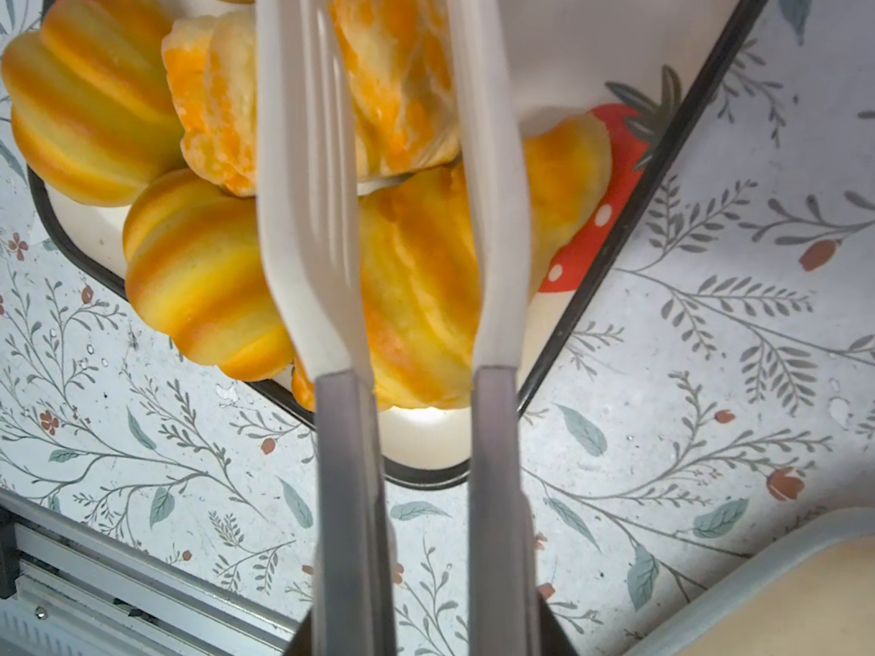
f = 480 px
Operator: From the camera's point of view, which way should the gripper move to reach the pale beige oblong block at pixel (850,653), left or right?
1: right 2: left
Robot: 1: right
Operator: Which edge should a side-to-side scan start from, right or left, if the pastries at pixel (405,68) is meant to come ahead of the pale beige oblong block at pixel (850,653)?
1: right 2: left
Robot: 2: left
